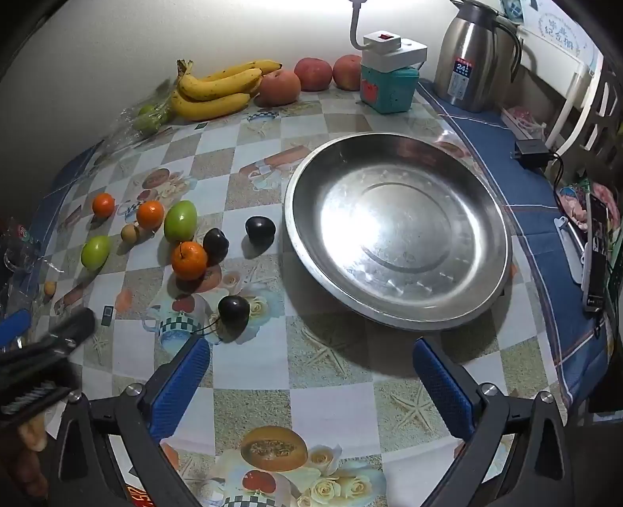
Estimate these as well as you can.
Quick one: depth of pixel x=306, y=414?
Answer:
Looks like 156 mm.
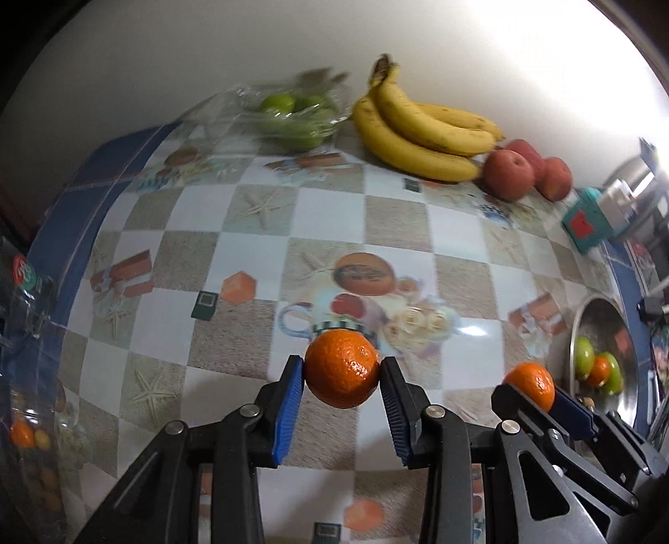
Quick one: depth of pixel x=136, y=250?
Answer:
Looks like 201 mm.
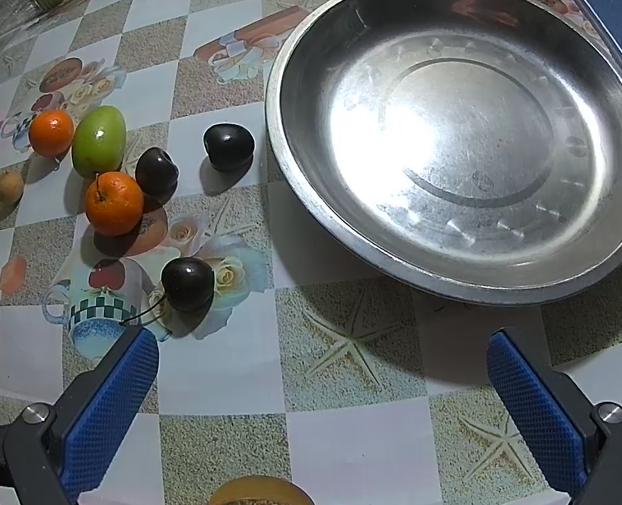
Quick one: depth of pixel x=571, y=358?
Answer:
Looks like 162 mm.
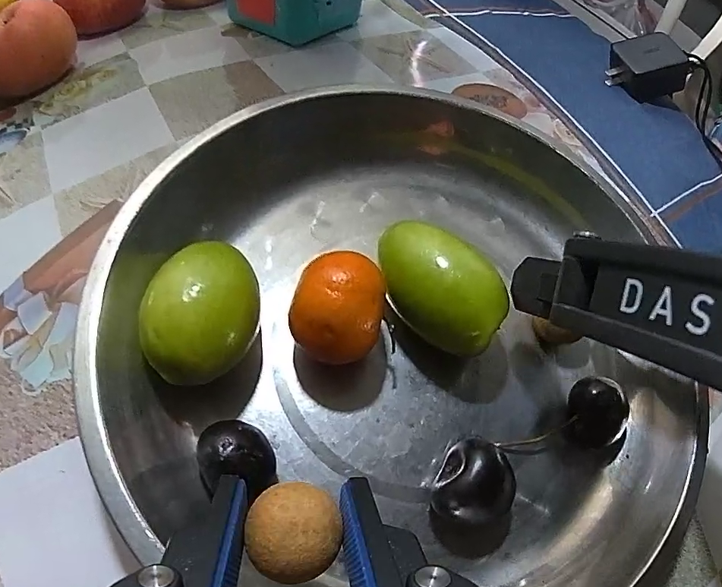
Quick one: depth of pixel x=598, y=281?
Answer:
Looks like 80 mm.
